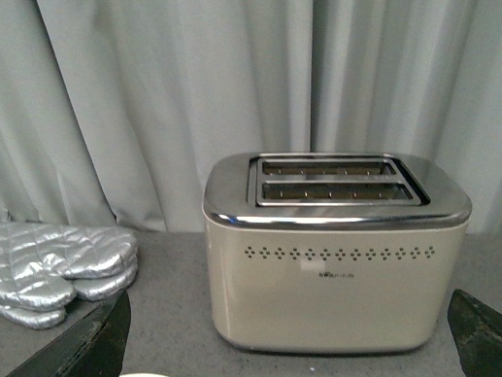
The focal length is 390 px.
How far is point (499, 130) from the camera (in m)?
0.54
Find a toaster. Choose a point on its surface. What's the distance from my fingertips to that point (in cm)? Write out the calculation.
Where the fingertips would meet: at (280, 299), depth ~ 10.0 cm
Toaster: at (332, 254), depth ~ 34.0 cm
Forward = object depth - fingertip depth = 34.0 - 10.0 = 24.0 cm
Right of the fingertips ~ 6.5 cm
Down from the fingertips ~ 1.4 cm
Total distance = sqrt(forward**2 + right**2 + down**2) = sqrt(24.0**2 + 6.5**2 + 1.4**2) = 24.9 cm
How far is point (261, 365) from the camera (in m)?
0.41
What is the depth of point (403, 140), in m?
0.56
